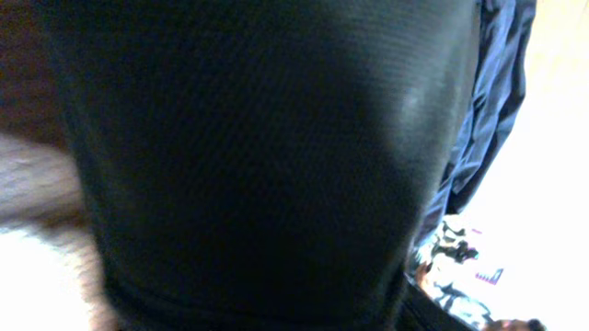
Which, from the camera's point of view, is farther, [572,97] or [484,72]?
[572,97]

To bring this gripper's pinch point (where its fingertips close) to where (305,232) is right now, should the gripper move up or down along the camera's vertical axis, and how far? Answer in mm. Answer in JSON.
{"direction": "up", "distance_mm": 19}

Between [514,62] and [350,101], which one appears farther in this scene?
[514,62]

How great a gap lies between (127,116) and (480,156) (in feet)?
1.882

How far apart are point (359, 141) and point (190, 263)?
4.9 cm

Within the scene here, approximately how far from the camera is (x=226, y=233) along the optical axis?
0.068 meters

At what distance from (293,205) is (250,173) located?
0.012 meters

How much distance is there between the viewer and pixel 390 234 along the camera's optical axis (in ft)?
0.249

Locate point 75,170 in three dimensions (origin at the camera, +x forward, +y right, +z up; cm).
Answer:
(8.0, -5.9, -0.1)

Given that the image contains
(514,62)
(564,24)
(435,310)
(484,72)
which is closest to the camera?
(435,310)

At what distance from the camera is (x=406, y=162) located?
0.074 meters

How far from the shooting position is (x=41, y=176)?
78mm

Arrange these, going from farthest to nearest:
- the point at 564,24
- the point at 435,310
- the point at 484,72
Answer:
the point at 564,24, the point at 484,72, the point at 435,310

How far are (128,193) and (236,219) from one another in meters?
0.027

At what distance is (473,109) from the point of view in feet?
1.584

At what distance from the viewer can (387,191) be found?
7.4 centimetres

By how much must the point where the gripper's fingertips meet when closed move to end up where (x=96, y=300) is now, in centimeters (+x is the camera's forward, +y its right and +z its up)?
(0.5, -6.7, -1.2)

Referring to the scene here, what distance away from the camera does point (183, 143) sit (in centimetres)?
6.2

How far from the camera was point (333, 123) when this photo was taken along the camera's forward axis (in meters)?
0.065

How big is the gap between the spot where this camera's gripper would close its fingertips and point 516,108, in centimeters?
57.0

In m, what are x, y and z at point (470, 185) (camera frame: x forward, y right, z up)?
(0.526, 0.309, -0.034)

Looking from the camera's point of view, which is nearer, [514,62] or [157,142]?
[157,142]

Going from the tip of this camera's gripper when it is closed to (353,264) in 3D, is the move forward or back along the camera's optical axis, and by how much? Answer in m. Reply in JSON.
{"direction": "back", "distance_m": 0.022}

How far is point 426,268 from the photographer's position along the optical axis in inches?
83.99

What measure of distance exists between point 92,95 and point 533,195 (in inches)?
34.10

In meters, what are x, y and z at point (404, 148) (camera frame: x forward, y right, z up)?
(0.074, 0.027, 0.004)

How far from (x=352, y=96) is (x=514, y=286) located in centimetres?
248.0
